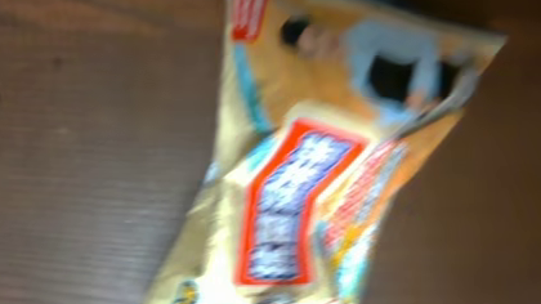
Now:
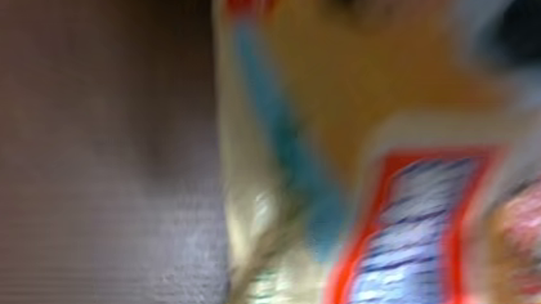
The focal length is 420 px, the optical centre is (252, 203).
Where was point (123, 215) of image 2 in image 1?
[71, 200]
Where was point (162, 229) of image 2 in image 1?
[94, 212]
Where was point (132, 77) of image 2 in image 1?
[86, 121]
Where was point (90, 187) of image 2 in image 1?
[54, 181]
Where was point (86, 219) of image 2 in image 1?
[49, 201]
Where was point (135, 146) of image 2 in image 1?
[84, 160]
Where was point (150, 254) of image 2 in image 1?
[85, 227]
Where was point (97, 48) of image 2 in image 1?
[68, 103]
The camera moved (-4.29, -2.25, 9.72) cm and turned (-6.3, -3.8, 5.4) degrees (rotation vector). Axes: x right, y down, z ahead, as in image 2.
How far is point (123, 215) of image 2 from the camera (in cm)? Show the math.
In image 1: (71, 200)
Lens distortion: small
Corrected for the turn = (71, 200) rotated by (6.3, 3.8, -5.4) degrees = (101, 170)
Shift in y = 170 − 215 = -45 px
Pixels from centre = 170 − 203 = -33 px
Depth = (focal length × move down − pixels from centre × move ahead) / shift = (420 × (-2.25) − (-33) × 9.72) / (-45) = (-945 − (-320.76)) / (-45) = -624.24 / (-45) = 13.9 cm
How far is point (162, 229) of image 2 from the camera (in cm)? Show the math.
In image 1: (94, 212)
Lens distortion: small
Corrected for the turn = (94, 212) rotated by (6.3, 3.8, -5.4) degrees = (124, 179)
Shift in y = 179 − 229 = -50 px
Pixels from centre = 179 − 203 = -24 px
Depth = (focal length × move down − pixels from centre × move ahead) / shift = (420 × (-2.25) − (-24) × 9.72) / (-50) = (-945 − (-233.28)) / (-50) = -711.72 / (-50) = 14.2 cm
